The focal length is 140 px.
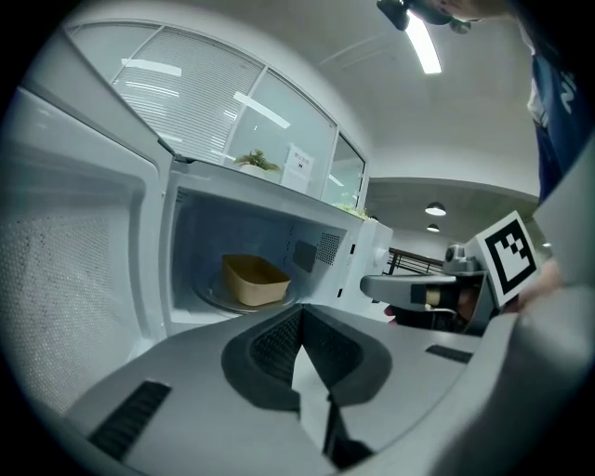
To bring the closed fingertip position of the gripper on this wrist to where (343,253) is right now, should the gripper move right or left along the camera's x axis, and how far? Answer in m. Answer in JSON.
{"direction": "right", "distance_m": 0.083}

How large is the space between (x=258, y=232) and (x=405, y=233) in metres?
4.29

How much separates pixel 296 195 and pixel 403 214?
4431 millimetres

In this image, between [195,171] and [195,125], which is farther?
[195,125]

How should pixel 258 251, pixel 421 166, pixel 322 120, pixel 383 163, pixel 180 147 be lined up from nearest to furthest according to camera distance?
pixel 258 251 → pixel 180 147 → pixel 322 120 → pixel 421 166 → pixel 383 163

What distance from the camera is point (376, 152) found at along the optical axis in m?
2.24

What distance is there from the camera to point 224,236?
38.2cm

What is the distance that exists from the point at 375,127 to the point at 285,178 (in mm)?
2476

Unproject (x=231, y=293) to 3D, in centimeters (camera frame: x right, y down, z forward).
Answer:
(-13.0, 10.8, 24.6)

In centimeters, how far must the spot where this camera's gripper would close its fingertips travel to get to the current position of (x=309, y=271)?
24.5

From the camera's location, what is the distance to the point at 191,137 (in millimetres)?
682

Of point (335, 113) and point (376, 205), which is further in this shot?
point (376, 205)

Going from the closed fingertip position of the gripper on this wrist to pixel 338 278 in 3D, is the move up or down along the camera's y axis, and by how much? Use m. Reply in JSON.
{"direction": "down", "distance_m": 0.034}

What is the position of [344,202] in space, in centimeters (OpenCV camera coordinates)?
(69.5, -54.1, 206.2)

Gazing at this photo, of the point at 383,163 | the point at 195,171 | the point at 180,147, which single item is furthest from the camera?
the point at 383,163

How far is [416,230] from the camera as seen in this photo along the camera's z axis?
3.18 metres

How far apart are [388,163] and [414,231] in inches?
89.07

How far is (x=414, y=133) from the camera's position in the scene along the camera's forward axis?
1.72 meters

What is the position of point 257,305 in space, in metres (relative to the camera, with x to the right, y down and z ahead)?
(-0.075, 0.122, 0.231)

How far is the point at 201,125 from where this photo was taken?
2.296ft

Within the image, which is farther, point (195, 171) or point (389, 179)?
point (389, 179)

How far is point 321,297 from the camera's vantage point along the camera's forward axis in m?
0.30

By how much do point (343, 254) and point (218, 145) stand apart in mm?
1101

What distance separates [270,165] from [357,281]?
30.6 cm

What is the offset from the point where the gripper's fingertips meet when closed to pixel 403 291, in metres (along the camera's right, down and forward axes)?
(0.091, -0.002, 0.000)

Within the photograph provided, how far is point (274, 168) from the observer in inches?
10.75

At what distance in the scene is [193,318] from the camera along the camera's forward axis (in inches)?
6.25
